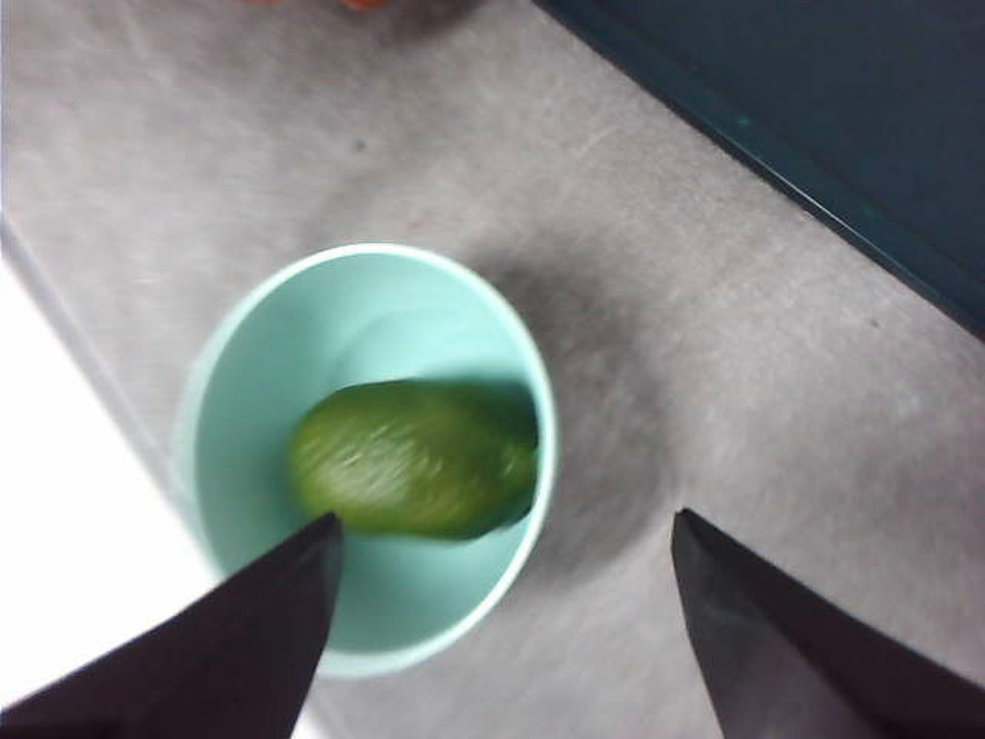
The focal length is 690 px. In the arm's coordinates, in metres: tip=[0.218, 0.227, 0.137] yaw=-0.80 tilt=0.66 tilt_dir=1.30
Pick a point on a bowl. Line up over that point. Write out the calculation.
Bowl: at (270, 371)
Where the gripper would land: (629, 519)
Gap right in the picture ~ -0.109 m
Gap up in the picture ~ 0.047 m
Picture right, in the arm's axes = (cos(yaw), sin(yaw)) = (cos(-0.80), sin(-0.80)) = (0.697, -0.717)
Picture up, in the arm's axes = (-sin(yaw), cos(yaw)) = (0.717, 0.697)
Move = gap right * picture right + gap up * picture up = -0.109 * (0.697, -0.717) + 0.047 * (0.717, 0.697) = (-0.042, 0.111) m
Goal = tip + move = (0.218, 0.227) + (-0.042, 0.111) = (0.176, 0.338) m
Length of the move = sqrt((-0.042)**2 + 0.111**2) = 0.119 m
Lined up already (within 0.02 m)? 0.119 >= 0.02, so no
